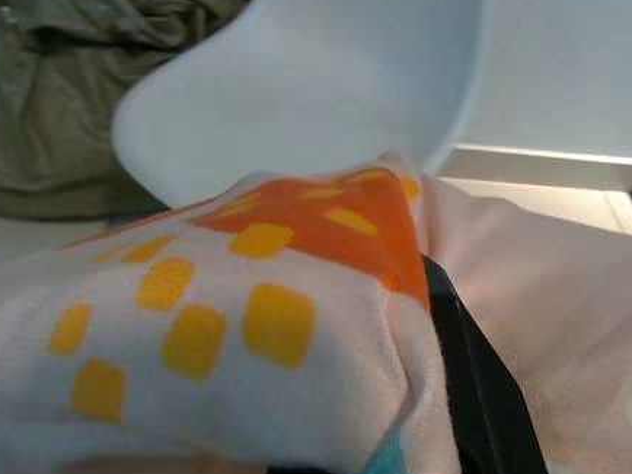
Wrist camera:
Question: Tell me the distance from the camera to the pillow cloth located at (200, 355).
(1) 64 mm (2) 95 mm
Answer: 1

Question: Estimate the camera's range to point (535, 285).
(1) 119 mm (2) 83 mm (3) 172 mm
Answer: 1

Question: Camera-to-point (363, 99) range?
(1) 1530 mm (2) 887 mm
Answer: 2

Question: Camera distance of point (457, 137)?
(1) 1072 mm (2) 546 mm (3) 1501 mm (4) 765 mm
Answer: 4

